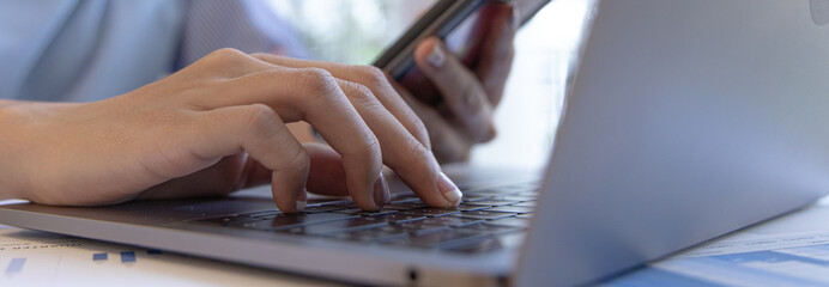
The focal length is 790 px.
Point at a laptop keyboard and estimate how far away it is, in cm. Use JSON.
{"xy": [407, 221], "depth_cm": 32.4}
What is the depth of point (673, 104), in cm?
28.4
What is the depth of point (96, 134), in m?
0.409
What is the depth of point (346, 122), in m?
0.380
